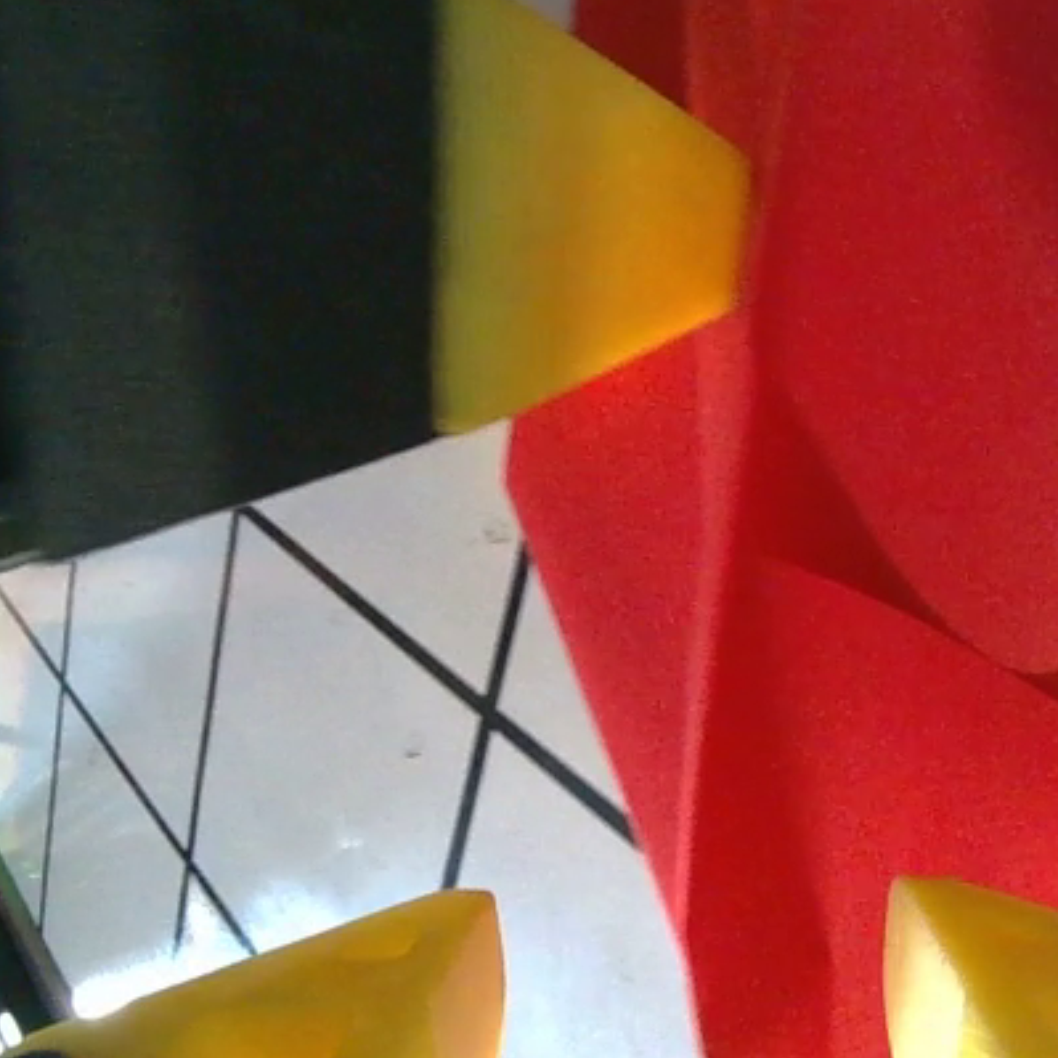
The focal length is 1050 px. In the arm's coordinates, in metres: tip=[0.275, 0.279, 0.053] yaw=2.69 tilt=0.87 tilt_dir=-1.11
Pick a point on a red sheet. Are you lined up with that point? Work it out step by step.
Red sheet: pixel (820, 529)
Going straight down, the gripper lands at: (919, 848)
Error right in the image: about -0.010 m
Error up in the image: about 0.037 m
Image right, in the arm's axes = (cos(yaw), sin(yaw)) = (cos(2.69), sin(2.69)) = (-0.900, 0.436)
Image up, in the arm's axes = (-sin(yaw), cos(yaw)) = (-0.436, -0.900)
Move = error right * image right + error up * image up = -0.010 * (-0.900, 0.436) + 0.037 * (-0.436, -0.900) = (-0.007, -0.038) m
New position = tip + move = (0.275, 0.279) + (-0.007, -0.038) = (0.268, 0.241) m
Length of the move = sqrt((-0.007)^2 + (-0.038)^2) = 0.039 m
Lined up (within 0.02 m)? 0.039 >= 0.02, so no
